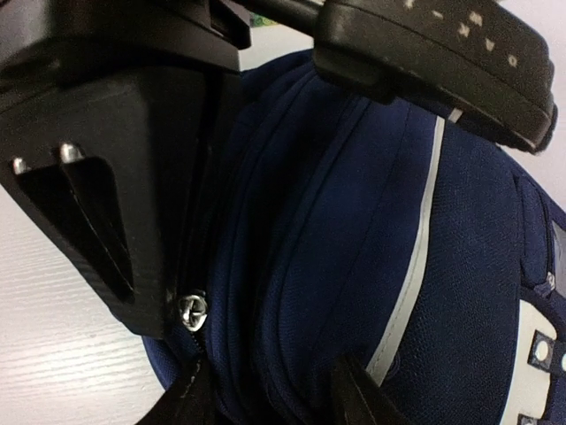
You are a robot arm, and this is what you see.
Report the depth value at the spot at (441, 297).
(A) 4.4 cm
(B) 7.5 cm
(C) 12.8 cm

(C)

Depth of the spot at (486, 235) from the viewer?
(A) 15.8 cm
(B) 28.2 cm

(A)

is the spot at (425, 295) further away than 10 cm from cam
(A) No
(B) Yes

(B)

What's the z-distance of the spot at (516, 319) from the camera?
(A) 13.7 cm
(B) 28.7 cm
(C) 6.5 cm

(A)

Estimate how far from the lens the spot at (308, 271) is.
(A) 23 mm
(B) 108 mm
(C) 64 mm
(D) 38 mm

(B)

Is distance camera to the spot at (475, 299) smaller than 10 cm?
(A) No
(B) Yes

(A)

